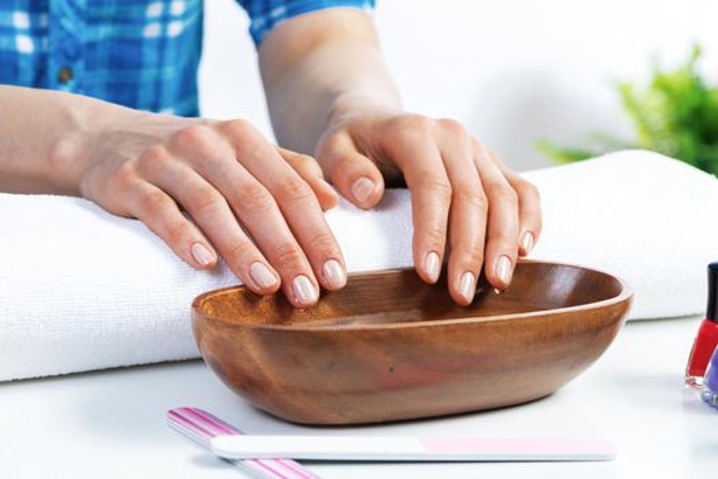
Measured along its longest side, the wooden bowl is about 192mm.
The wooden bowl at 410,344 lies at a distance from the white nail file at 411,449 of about 47mm.
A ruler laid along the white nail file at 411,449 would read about 179mm.
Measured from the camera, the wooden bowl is 756mm away.
